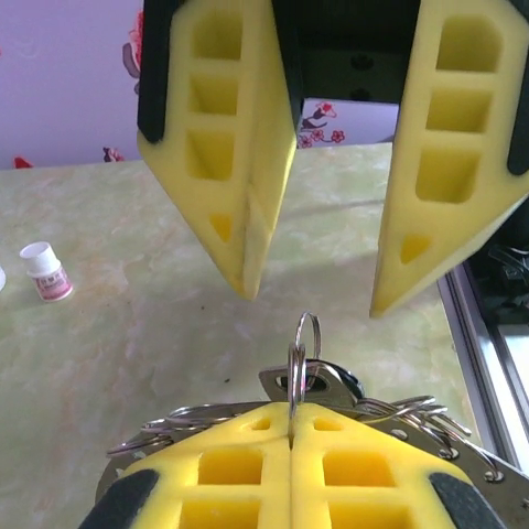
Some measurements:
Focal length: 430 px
Prompt: From this vantage point, how far off is the small white bottle? Reply in plain English.
Response: About 0.381 m from the camera.

Prompt: Compute the real length of the small white bottle. Reply in plain English.
Response: Probably 0.057 m.

